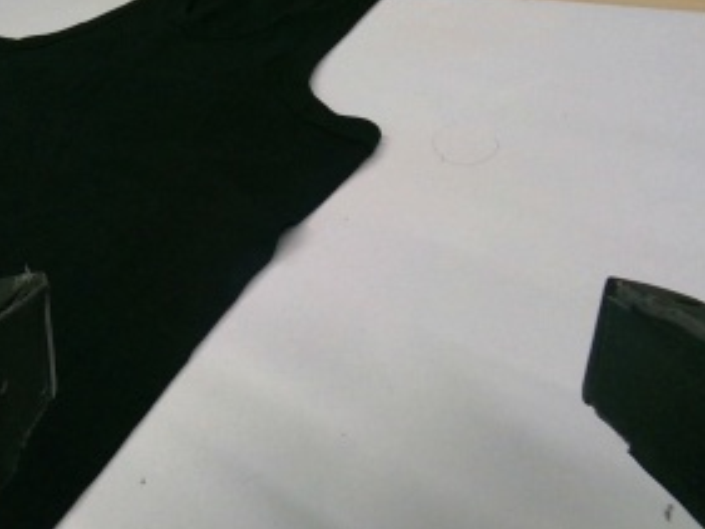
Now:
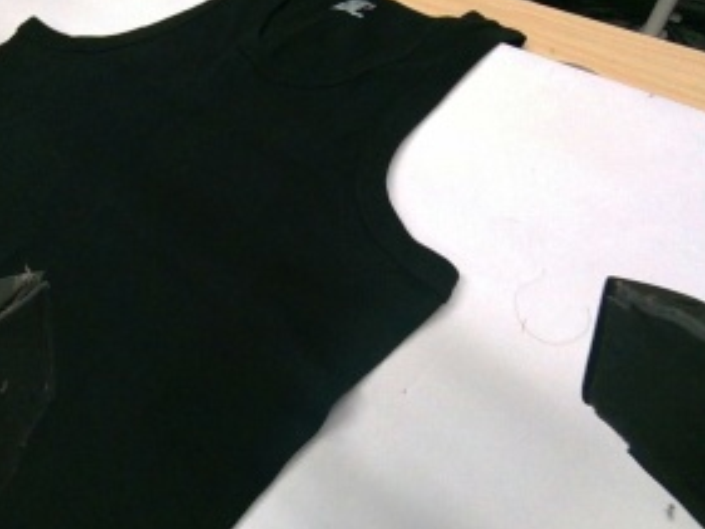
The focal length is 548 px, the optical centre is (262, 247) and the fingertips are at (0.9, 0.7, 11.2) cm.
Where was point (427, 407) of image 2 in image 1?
[368, 226]
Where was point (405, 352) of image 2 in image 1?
[342, 192]
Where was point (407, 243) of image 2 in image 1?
[334, 118]
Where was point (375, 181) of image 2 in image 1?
[299, 85]
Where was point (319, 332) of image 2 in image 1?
[264, 189]
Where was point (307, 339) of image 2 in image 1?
[254, 196]
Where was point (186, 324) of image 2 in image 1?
[144, 204]
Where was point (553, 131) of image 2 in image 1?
[447, 33]
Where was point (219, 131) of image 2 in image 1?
[158, 77]
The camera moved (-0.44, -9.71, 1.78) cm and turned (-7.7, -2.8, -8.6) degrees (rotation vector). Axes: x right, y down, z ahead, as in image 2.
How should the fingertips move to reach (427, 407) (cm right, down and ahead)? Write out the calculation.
In image 1: (368, 226)
Lens distortion: small
Corrected for the turn = (368, 226) rotated by (7.7, 2.8, 8.6) degrees = (405, 170)
Parallax in y = 170 − 407 = -237 px
Pixels from centre = 170 − 247 = -77 px
Depth = (focal length × move down − pixels from centre × move ahead) / parallax = (548 × (-9.71) − (-77) × 1.78) / (-237) = (-5321.08 − (-137.06)) / (-237) = -5184.02 / (-237) = 21.9 cm
Right of the camera = (x − centre x) × depth / focal length = (427 − 262) × 21.9 / 548 = 6.6 cm
Down from the camera = (y − centre y) × depth / focal length = (407 − 247) × 21.9 / 548 = 6.4 cm
Offset = (right, down, depth) − fingertips = (6.6, 6.4, 21.9) − (0.9, 0.7, 11.2) = (5.7, 5.7, 10.7) cm
Between the fingers? no
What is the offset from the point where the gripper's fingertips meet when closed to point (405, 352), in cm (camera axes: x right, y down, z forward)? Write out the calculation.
In image 1: (342, 192)
Lens distortion: small
Corrected for the turn = (342, 192) rotated by (7.7, 2.8, 8.6) degrees = (385, 131)
Parallax in y = 131 − 352 = -221 px
Pixels from centre = 131 − 247 = -116 px
Depth = (focal length × move down − pixels from centre × move ahead) / parallax = (548 × (-9.71) − (-116) × 1.78) / (-221) = (-5321.08 − (-206.48)) / (-221) = -5114.6 / (-221) = 23.1 cm
Right of the camera = (x − centre x) × depth / focal length = (405 − 262) × 23.1 / 548 = 6.0 cm
Down from the camera = (y − centre y) × depth / focal length = (352 − 247) × 23.1 / 548 = 4.4 cm
Offset = (right, down, depth) − fingertips = (6.0, 4.4, 23.1) − (0.9, 0.7, 11.2) = (5.1, 3.7, 11.9) cm
Between the fingers? no
